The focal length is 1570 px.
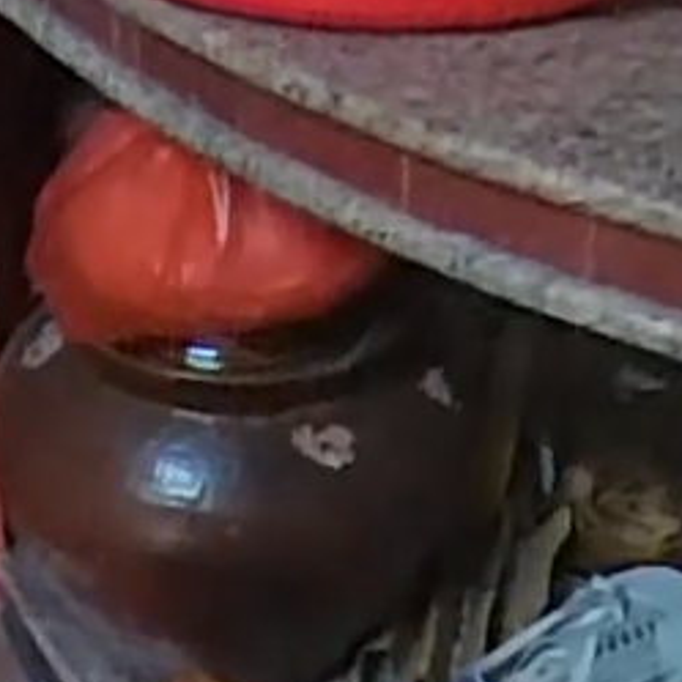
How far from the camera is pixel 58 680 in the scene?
41.49 inches

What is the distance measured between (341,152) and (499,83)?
0.070m

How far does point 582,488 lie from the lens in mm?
1096

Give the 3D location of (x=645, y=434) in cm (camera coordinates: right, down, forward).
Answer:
(21.0, 6.4, 108.1)

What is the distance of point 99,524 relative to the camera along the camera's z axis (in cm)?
89.8

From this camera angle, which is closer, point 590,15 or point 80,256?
point 590,15

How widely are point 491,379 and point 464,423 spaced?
0.046m

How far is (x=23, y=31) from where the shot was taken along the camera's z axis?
80.2cm

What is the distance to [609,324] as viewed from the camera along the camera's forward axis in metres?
0.589

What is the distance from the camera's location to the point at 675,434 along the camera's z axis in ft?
3.561

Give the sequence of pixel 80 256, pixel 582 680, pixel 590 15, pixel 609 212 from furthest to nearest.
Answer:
pixel 582 680 > pixel 80 256 > pixel 590 15 > pixel 609 212

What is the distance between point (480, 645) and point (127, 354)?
321mm

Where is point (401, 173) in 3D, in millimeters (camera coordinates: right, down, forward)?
(23, -64, 604)

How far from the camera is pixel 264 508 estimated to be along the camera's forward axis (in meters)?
0.866

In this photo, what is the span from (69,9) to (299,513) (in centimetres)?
31.4

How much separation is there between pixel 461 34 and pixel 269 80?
3.16 inches

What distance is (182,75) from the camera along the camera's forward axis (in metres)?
0.660

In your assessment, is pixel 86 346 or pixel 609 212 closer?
pixel 609 212

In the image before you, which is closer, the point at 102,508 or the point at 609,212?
the point at 609,212

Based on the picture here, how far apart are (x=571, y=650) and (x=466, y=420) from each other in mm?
165

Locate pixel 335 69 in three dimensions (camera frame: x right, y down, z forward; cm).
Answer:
(-0.2, -10.7, 62.1)

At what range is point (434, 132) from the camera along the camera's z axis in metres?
0.586

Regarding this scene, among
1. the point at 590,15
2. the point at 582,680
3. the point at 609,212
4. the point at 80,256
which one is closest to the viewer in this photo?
the point at 609,212
